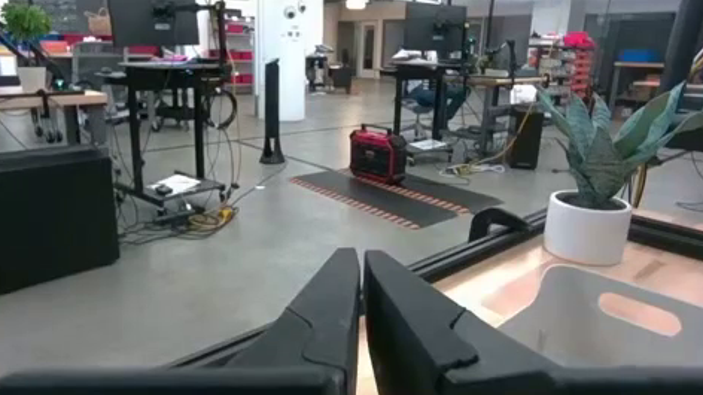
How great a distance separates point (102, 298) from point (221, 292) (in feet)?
1.472

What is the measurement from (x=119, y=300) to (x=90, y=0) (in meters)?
3.548

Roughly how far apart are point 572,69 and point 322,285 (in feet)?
15.130

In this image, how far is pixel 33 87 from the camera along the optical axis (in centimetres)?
176.3

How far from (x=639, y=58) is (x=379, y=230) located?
3289mm

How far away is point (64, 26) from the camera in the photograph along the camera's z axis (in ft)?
13.402

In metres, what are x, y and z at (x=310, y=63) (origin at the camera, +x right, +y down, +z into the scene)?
(-0.435, -1.404, 4.997)

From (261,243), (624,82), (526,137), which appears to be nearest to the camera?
(261,243)

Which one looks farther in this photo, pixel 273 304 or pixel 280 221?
pixel 280 221

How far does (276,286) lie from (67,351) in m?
0.732

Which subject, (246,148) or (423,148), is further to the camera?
(246,148)

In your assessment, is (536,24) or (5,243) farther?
(536,24)

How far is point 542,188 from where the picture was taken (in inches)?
119.85

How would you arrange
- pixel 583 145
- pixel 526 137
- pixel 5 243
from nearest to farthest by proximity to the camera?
1. pixel 583 145
2. pixel 5 243
3. pixel 526 137

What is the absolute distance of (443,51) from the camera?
3543 mm

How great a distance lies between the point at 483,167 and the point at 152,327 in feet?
8.455

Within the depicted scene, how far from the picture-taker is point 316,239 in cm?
227.0

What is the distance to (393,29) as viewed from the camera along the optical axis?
4.806 metres

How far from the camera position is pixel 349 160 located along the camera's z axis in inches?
144.11

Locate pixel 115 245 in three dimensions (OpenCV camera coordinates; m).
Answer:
(-1.040, 0.210, 2.056)

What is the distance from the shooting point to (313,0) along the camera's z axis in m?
4.590

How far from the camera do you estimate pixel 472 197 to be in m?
2.831

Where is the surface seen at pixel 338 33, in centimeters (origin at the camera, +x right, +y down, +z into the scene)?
(-13.8, -171.1, 499.0)
